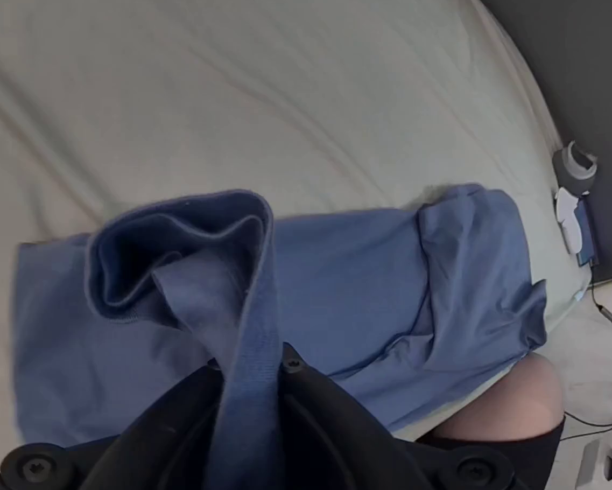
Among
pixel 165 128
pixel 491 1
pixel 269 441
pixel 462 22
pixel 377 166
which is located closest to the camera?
pixel 269 441

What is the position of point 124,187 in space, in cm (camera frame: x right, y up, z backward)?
(-10.7, 3.3, -15.8)

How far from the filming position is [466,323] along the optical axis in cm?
24.2

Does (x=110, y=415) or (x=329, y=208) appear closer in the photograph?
(x=110, y=415)

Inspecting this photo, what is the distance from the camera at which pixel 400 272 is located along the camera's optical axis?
22.4 centimetres

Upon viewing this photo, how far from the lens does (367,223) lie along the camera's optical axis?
22.6 cm

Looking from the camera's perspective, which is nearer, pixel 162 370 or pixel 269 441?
pixel 269 441

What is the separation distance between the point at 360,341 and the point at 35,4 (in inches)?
15.28

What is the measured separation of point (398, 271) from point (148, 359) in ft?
0.579

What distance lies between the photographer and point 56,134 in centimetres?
14.0

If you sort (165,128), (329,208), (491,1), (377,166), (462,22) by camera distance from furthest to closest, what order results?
(491,1), (462,22), (377,166), (329,208), (165,128)

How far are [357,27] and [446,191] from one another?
8.45 inches

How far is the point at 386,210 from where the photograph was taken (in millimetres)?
239

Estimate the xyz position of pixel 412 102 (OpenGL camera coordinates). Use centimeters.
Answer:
(12.2, 15.2, -30.1)

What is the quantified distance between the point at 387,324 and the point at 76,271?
0.201m

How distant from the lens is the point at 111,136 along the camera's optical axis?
15.8 centimetres

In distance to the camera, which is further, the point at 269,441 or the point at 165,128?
the point at 165,128

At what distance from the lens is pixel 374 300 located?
20.9 centimetres

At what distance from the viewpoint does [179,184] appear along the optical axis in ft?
0.570

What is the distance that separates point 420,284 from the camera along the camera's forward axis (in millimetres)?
230

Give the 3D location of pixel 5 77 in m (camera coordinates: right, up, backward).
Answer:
(-0.214, 0.117, -0.121)

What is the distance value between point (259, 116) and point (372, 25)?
240 mm

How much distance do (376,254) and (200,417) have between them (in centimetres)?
17.5
